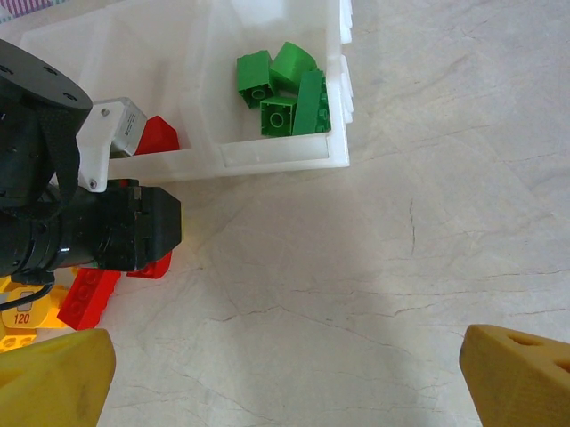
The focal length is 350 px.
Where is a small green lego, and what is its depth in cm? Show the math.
Pixel: (294, 61)
Opposite edges: (277, 87), (304, 51)
Span in the image = √((304 - 277)² + (87 - 51)²) = 45 px
Actual span ≈ 4.1 cm
Depth = focal length × actual span / span in the image = 350 × 4.1 / 45 = 31.9 cm
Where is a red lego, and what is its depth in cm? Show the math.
Pixel: (84, 306)
Opposite edges: (71, 288), (106, 305)
Span in the image = √((106 - 71)² + (305 - 288)²) = 39 px
Actual span ≈ 3.8 cm
Depth = focal length × actual span / span in the image = 350 × 3.8 / 39 = 34.1 cm
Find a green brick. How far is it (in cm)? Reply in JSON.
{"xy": [278, 108], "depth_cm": 31.2}
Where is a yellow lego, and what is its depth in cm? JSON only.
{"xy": [34, 315], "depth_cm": 32.9}
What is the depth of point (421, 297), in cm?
25.4
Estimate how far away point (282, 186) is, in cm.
31.9
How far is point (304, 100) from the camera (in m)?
0.299
